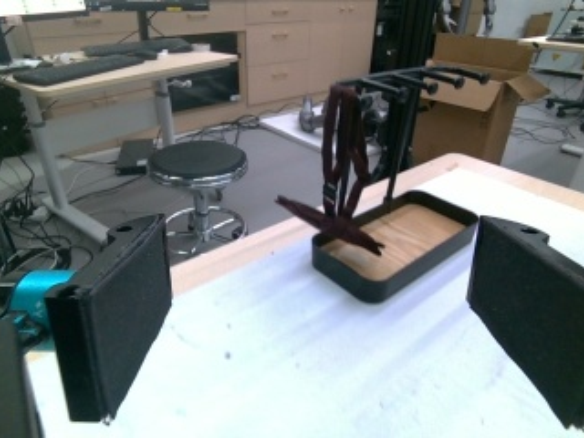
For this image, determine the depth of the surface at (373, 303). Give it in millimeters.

386 mm.

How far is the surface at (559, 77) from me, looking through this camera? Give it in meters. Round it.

3.88 m.

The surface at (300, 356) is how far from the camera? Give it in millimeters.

330 mm.

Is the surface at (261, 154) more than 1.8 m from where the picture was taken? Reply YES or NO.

YES.

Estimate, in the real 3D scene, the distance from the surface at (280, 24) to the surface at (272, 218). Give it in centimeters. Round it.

172 cm.

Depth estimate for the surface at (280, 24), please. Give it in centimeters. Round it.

278 cm.

